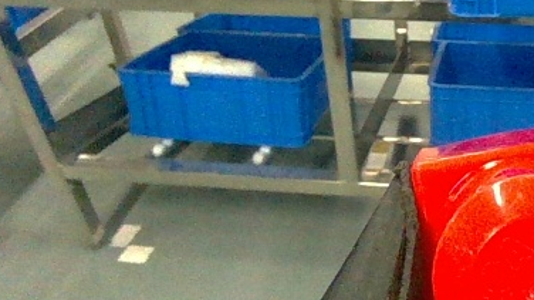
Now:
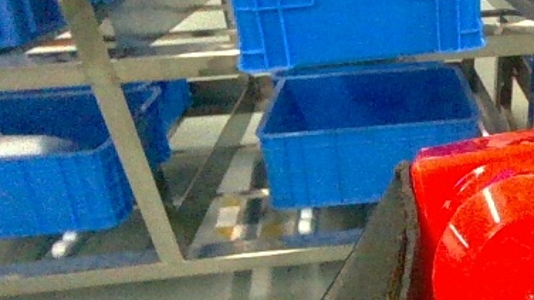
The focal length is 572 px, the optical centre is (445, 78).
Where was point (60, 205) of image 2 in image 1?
[262, 121]
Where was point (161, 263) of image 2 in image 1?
[340, 181]
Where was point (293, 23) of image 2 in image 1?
out of view
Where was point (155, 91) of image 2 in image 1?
hidden
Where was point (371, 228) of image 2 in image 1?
on the gripper
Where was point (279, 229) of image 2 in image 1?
hidden
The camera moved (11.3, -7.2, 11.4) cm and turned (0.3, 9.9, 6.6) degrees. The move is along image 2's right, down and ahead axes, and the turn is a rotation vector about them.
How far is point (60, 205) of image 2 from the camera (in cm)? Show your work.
Same point in image 1: (262, 121)
Lens distortion: small
Without the rotation = (262, 121) rotated by (-0.3, -9.9, -6.6) degrees = (153, 156)
Shift in x = 153 - 60 = 93 px
Pixels from centre = 153 - 445 = -292 px
Depth = (focal length · move right - pixels from centre · move ahead) / shift = (572 · 11.3 - (-292) · 11.4) / 93 = (6463.6 - (-3328.8)) / 93 = 9792.4 / 93 = 105.3 cm
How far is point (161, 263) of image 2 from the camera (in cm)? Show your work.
Same point in image 1: (340, 181)
Lens distortion: small
Without the rotation = (340, 181) rotated by (-0.3, -9.9, -6.6) degrees = (247, 207)
Shift in x = 247 - 161 = 86 px
Pixels from centre = 247 - 445 = -198 px
Depth = (focal length · move right - pixels from centre · move ahead) / shift = (572 · 11.3 - (-198) · 11.4) / 86 = (6463.6 - (-2257.2)) / 86 = 8720.8 / 86 = 101.4 cm
